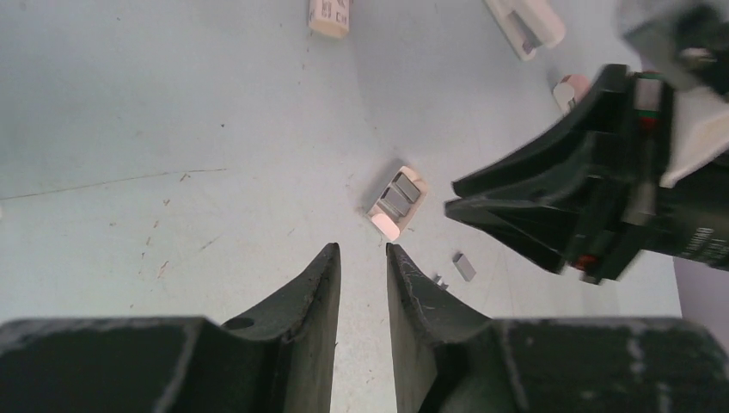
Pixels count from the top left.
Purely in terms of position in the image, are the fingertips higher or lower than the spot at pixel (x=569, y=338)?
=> higher
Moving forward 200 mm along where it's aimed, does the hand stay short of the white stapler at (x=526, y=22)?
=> yes
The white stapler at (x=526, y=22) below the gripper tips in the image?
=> no
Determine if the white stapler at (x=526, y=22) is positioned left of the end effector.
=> no
